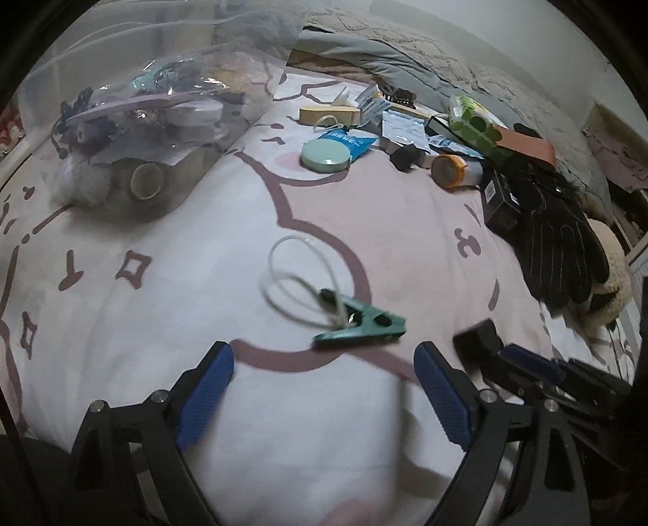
The blue packet seen at [352, 140] is further than the green clip seen at [361, 328] by how much?
=> The distance from the camera to the blue packet seen at [352, 140] exceeds that to the green clip seen at [361, 328] by 12.6 cm.
Give me the range from the camera to pixel [437, 158].
=> The distance from the camera to pixel [437, 158] is 25.2 cm.
From the round mint-green case seen at [325, 156], how far is pixel [437, 158]?
=> Going straight from the round mint-green case seen at [325, 156] to pixel [437, 158] covers 14.1 cm.
Camera distance of the pink-and-white blanket seen at [365, 227]?
=> The distance from the camera to the pink-and-white blanket seen at [365, 227] is 18.8 cm.
